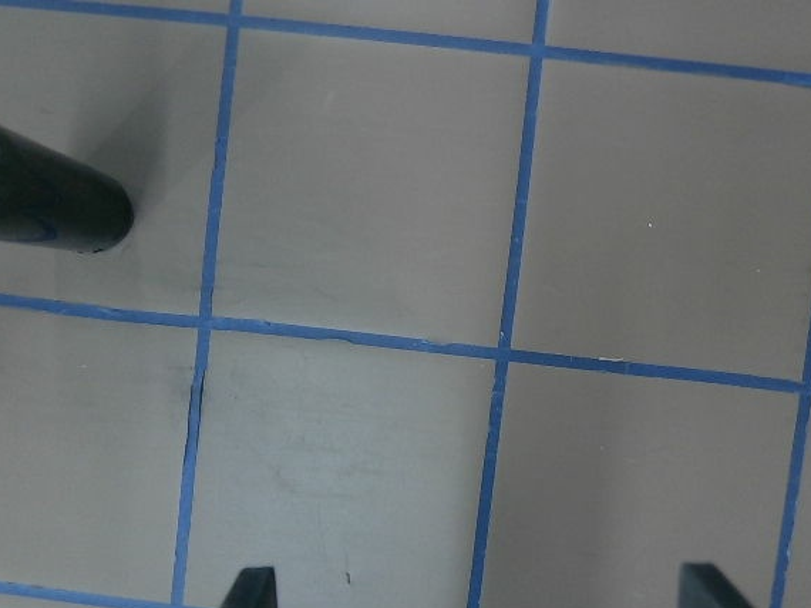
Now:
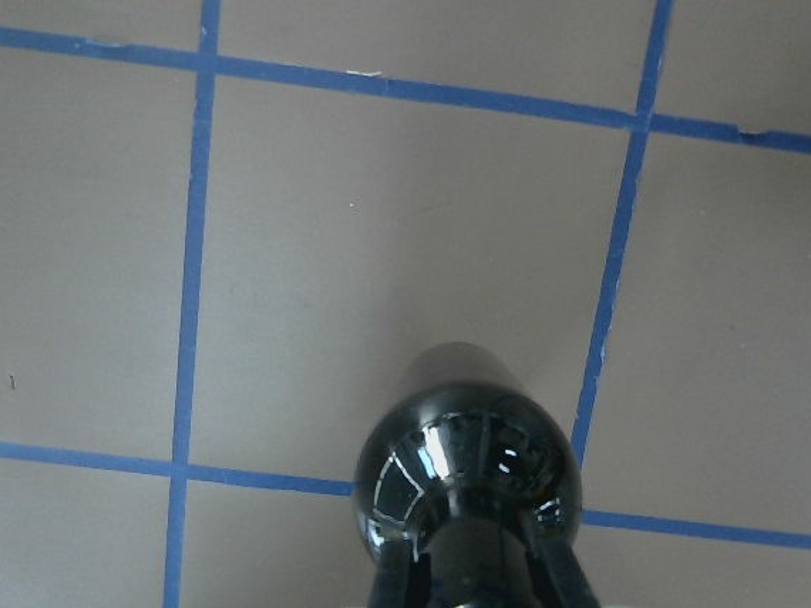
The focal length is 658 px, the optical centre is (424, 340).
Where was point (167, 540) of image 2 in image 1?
out of view
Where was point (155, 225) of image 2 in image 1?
[461, 464]
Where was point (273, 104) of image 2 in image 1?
[548, 381]
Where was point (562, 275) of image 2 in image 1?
[755, 495]
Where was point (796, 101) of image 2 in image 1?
out of view
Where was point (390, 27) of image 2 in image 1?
[630, 330]
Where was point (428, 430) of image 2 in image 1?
out of view
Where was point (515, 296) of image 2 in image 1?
[721, 511]
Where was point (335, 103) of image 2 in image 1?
[591, 379]
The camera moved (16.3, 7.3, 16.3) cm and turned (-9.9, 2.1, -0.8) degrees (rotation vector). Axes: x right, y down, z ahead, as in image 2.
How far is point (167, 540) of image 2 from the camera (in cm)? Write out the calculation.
Match in image 1: out of view, so can't triangulate
Depth: about 41.6 cm
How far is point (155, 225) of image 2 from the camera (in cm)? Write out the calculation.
Match in image 1: (461, 464)
Lens distortion: small
With the camera's turn undone = (461, 464) rotated by (9.9, -2.1, 0.8) degrees = (435, 349)
Disparity in x = 435 - 155 = 280 px
Pixels from centre = 435 - 424 = 11 px
Depth = (focal length * move right - pixels from centre * move ahead) / disparity = (658 * 16.3 - 11 * 16.3) / 280 = (10725.4 - 179.3) / 280 = 10546.1 / 280 = 37.7 cm
